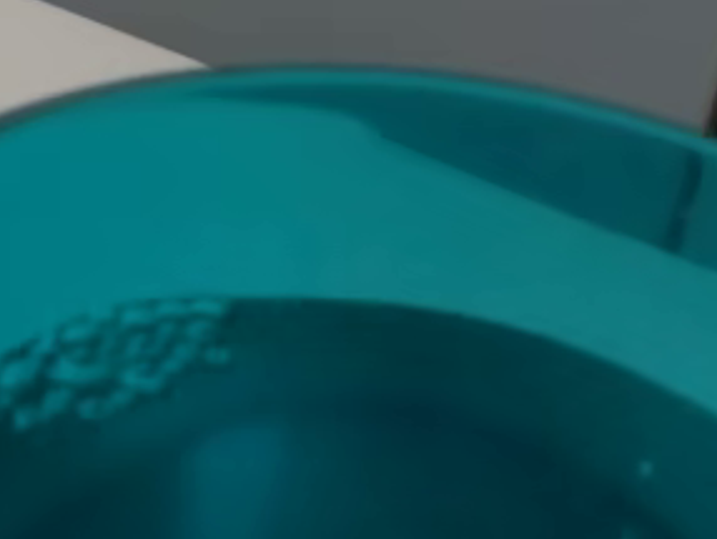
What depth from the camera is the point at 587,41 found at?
422mm

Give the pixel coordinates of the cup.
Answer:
[372,485]

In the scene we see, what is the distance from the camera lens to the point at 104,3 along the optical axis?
0.48 m

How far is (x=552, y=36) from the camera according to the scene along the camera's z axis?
1.398 feet

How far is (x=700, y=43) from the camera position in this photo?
40.9 centimetres

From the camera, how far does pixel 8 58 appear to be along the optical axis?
29.6 centimetres

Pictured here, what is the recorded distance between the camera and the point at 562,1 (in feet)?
1.38

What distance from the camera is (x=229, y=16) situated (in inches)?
18.43
